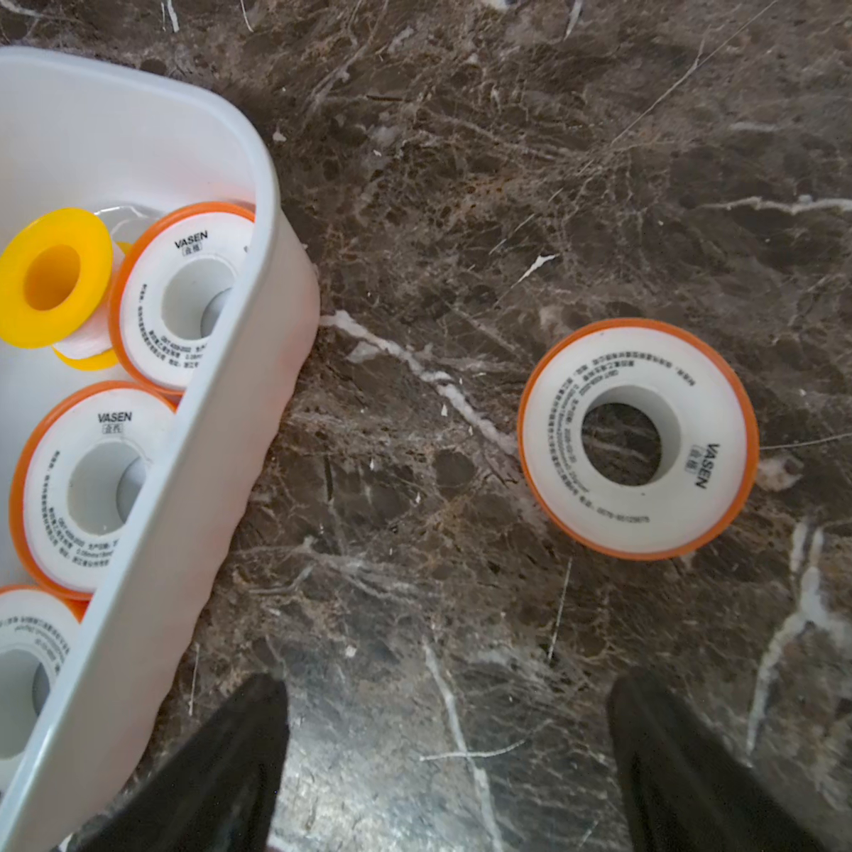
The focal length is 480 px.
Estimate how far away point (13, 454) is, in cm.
20.5
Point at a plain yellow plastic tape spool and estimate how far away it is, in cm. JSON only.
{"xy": [50, 276], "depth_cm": 19.8}
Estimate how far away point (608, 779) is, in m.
0.15
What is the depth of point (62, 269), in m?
0.20
